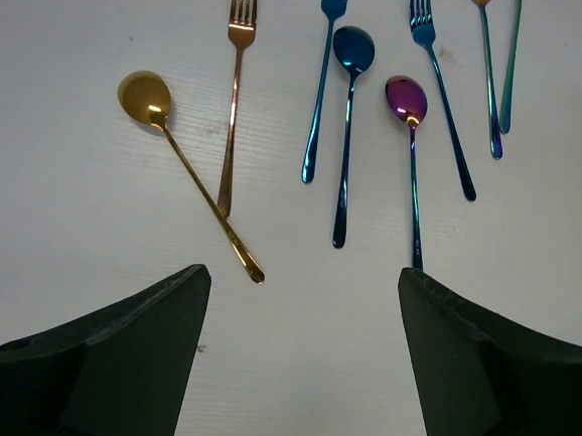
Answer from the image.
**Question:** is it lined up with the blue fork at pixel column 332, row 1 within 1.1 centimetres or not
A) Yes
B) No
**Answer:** B) No

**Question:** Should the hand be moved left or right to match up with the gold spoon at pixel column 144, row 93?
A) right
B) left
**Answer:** B) left

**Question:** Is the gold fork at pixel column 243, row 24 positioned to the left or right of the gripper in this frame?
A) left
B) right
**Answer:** A) left

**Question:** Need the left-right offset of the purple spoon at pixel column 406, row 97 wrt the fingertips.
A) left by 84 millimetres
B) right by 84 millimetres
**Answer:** B) right by 84 millimetres

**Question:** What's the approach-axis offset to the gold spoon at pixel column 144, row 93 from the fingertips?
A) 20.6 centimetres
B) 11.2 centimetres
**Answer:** A) 20.6 centimetres

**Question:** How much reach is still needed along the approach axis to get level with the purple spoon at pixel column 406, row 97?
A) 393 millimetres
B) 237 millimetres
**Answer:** B) 237 millimetres

